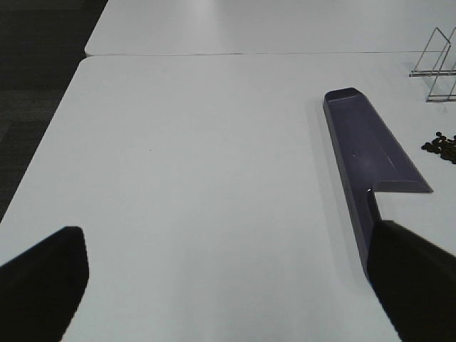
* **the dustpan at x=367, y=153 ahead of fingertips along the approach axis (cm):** 35.1
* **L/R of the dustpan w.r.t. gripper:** right
